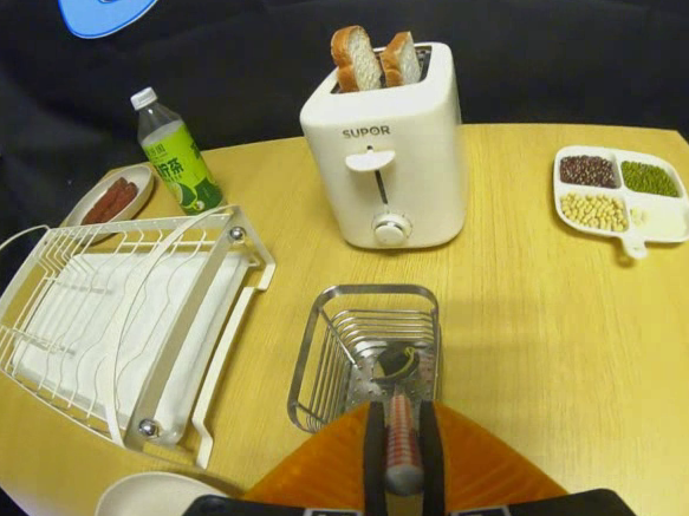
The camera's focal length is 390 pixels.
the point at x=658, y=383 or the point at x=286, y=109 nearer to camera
Of the point at x=658, y=383 and the point at x=286, y=109, nearest the camera position is the point at x=658, y=383.

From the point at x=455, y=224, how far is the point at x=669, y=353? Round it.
The point at x=669, y=353 lies at a distance from the point at x=455, y=224 of about 23 cm.

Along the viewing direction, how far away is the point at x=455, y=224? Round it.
The depth of the point at x=455, y=224 is 34 cm.

